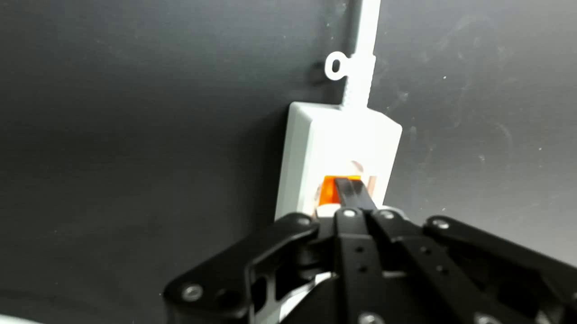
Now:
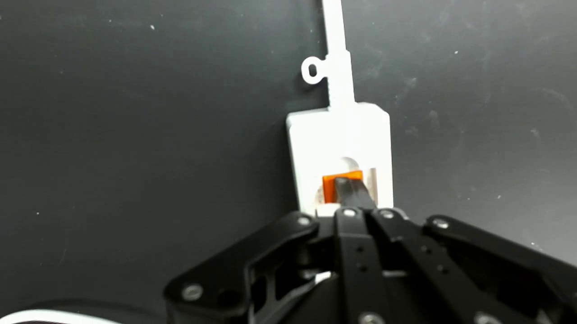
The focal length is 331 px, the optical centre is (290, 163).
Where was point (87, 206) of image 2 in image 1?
[18, 175]
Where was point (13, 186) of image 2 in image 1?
out of view
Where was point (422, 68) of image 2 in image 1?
[415, 86]
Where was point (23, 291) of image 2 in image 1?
out of view
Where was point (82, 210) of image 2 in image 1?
[9, 180]
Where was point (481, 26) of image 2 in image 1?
[469, 58]
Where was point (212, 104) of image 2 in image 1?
[207, 79]
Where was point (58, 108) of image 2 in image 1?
out of view
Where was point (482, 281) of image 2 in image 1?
on the gripper
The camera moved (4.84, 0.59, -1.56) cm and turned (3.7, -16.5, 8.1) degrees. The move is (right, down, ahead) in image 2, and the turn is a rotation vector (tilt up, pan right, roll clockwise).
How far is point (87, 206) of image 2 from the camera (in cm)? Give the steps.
Same point in image 1: (18, 175)
Lens distortion: small
With the camera's turn undone = (18, 175) rotated by (-3.7, 16.5, -8.1) degrees = (153, 219)
Parallax in x = 153 - 87 = 66 px
Pixels from centre = 153 - 290 = -137 px
Depth = (focal length · move right - pixels from centre · move ahead) / parallax = (331 · 4.84 - (-137) · (-1.56)) / 66 = (1602.04 - 213.72) / 66 = 1388.32 / 66 = 21.0 cm
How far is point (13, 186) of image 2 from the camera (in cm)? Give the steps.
Same point in image 1: out of view, so can't triangulate
Estimated depth ≈ 20.3 cm
